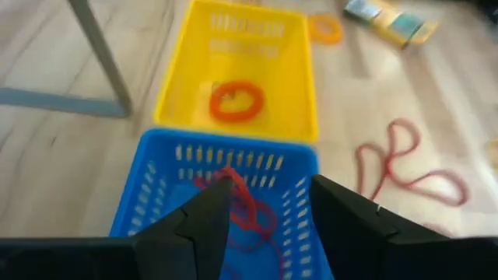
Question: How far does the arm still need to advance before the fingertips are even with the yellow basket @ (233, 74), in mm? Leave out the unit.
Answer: 185

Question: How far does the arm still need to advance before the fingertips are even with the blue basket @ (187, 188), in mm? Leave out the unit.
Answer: 79

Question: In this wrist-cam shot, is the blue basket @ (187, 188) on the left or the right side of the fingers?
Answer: left

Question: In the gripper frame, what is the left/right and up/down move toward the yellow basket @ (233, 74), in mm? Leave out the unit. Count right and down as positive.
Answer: (-30, -32)

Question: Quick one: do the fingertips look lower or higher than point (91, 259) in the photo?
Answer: higher

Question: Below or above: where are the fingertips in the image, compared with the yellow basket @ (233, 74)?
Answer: below

